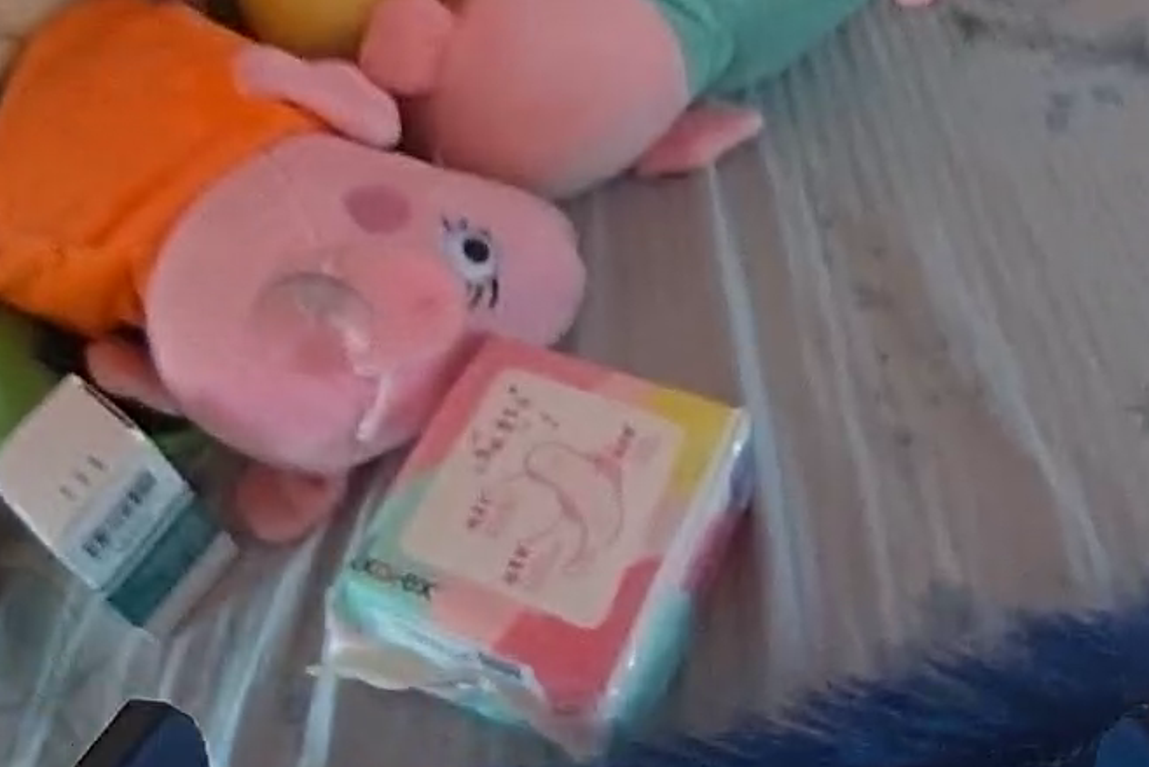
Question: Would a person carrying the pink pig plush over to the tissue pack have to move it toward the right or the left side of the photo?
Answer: right

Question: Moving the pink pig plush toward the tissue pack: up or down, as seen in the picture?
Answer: down

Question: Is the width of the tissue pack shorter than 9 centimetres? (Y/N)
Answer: Y

